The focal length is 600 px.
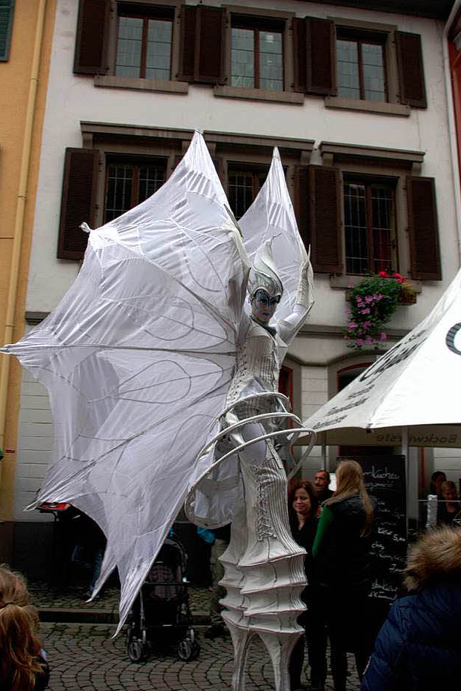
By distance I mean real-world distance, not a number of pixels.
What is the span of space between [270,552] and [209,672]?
2293mm

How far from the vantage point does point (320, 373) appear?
9658 millimetres

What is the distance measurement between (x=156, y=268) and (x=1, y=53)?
888cm

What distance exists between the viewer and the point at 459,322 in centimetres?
541

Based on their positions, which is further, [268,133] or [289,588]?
[268,133]

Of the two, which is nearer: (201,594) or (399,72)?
(201,594)

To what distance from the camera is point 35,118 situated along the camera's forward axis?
9926 mm

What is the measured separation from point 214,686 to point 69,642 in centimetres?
185

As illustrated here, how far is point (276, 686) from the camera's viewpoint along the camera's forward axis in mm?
3009

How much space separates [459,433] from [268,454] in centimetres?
531

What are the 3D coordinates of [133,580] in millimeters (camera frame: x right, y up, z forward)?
(-465, -1119, 2863)

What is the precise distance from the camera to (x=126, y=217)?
3587mm

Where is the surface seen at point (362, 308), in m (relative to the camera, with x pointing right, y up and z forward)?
(2.09, 0.59, 9.58)

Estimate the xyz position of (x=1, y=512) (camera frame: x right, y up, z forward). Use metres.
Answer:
(-3.26, -2.38, 8.55)

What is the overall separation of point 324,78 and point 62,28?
4.57 m

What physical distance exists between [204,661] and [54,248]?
261 inches

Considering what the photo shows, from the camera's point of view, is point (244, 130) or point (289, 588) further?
point (244, 130)

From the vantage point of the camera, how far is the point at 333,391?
9569 millimetres

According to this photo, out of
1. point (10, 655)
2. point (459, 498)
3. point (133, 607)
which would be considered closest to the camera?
point (10, 655)

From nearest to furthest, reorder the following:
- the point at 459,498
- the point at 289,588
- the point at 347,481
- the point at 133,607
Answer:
the point at 289,588 < the point at 347,481 < the point at 133,607 < the point at 459,498

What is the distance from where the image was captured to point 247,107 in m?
10.4

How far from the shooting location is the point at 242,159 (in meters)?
10.3

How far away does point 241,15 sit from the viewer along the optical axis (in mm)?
10839
